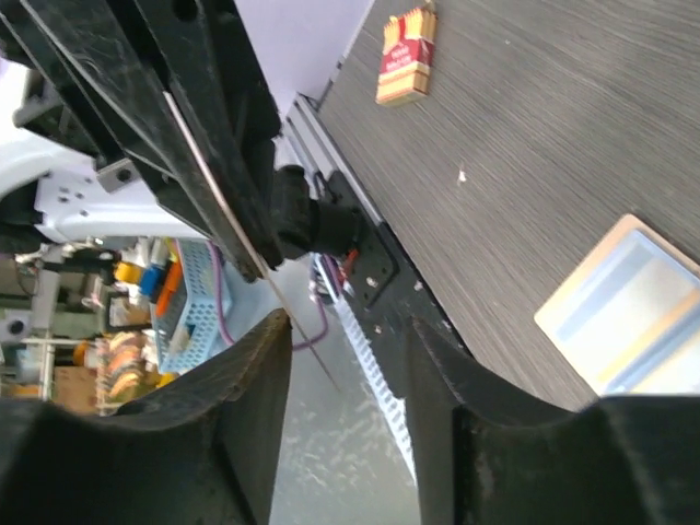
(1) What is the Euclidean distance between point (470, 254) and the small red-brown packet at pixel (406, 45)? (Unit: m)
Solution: Just about 0.252 m.
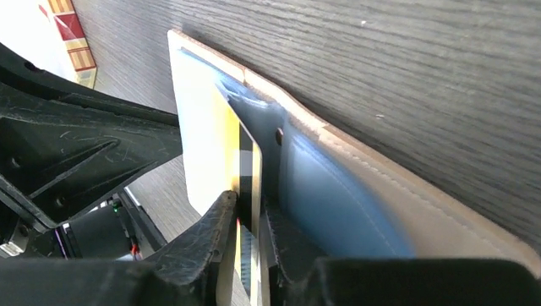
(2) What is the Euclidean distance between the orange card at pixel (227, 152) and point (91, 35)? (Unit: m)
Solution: Just about 0.249 m.
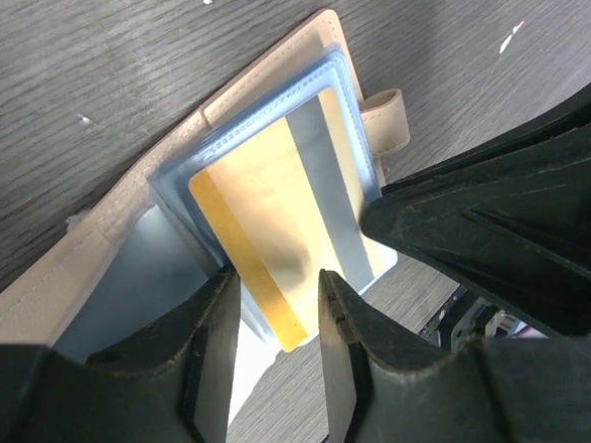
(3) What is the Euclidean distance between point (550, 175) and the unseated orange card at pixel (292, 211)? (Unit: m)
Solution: Just about 0.077 m.
